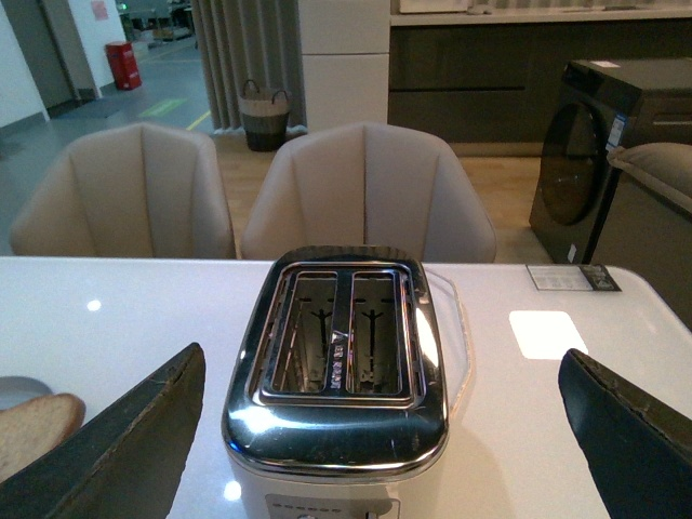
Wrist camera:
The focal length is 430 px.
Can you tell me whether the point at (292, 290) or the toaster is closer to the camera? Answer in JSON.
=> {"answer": "toaster"}
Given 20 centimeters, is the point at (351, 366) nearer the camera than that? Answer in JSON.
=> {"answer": false}
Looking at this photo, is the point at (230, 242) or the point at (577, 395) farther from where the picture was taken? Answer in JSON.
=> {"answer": "point at (230, 242)"}
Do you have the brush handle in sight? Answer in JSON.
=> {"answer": false}
